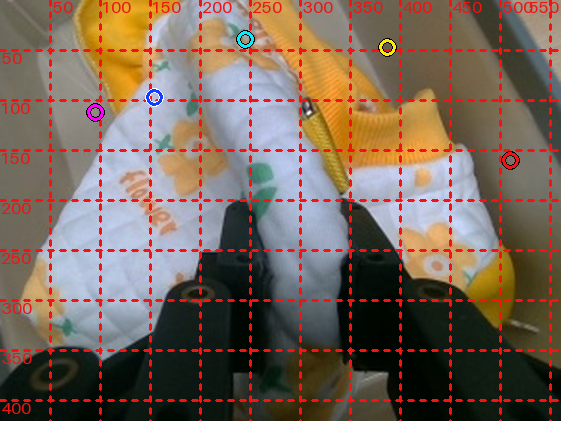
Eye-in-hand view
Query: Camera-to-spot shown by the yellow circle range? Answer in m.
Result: 0.201 metres
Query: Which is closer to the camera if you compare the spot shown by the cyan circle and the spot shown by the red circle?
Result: the spot shown by the cyan circle
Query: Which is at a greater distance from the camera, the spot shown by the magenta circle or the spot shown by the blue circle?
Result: the spot shown by the magenta circle
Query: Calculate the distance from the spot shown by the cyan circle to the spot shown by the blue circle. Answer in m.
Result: 0.040 metres
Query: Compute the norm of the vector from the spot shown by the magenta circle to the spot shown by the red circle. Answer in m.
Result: 0.201 metres
